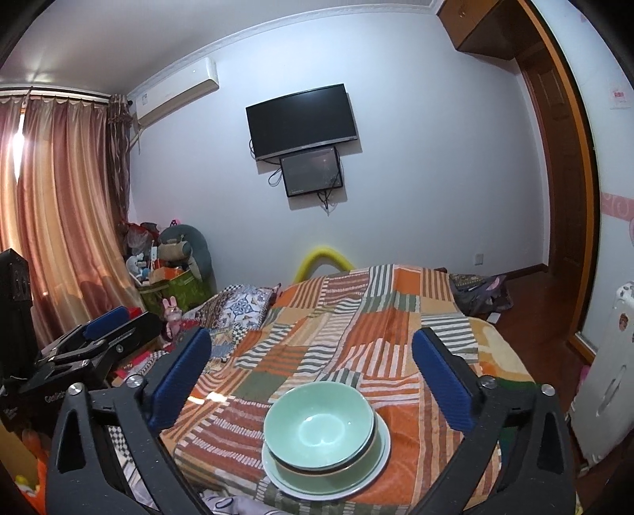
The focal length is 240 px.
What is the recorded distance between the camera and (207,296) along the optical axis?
1870 mm

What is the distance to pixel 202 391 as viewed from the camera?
565 mm

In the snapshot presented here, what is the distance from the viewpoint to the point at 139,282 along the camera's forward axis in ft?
5.137

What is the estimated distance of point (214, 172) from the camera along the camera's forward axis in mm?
1739

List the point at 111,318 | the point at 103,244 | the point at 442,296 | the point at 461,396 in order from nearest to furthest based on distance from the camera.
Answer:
1. the point at 461,396
2. the point at 111,318
3. the point at 442,296
4. the point at 103,244

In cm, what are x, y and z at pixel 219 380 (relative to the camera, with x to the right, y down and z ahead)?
(-27.6, 35.4, 64.5)

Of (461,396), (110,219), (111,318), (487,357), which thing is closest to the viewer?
(461,396)

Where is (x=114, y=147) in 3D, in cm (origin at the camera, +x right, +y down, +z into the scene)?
(-173.8, -102.9, 146.0)

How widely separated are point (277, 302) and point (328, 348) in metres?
0.491

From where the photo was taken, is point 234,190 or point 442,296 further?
point 234,190

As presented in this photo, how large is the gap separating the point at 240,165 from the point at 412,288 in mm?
1502

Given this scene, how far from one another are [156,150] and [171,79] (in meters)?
0.677

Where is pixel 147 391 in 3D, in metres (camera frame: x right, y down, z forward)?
(-0.060, 0.047, 0.066)

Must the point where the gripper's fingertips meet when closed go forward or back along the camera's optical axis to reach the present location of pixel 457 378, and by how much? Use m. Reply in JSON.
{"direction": "back", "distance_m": 0.056}

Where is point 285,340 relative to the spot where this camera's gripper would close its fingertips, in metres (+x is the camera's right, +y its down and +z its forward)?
(-0.076, 0.191, 0.563)

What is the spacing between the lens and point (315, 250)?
180.9 cm

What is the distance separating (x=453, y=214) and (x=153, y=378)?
195.1cm

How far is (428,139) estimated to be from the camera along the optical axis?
1.470m

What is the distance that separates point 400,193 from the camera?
1.618 meters

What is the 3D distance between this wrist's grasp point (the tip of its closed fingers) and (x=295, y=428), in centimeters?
28.0

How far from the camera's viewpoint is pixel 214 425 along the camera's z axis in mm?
394

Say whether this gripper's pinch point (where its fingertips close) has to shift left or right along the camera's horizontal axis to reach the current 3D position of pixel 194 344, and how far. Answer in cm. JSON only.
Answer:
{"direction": "left", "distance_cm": 5.4}

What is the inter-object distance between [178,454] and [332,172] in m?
1.641

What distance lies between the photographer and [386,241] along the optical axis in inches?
68.15

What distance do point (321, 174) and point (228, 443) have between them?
1562mm

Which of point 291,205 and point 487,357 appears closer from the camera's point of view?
point 487,357

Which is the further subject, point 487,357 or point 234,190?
point 234,190
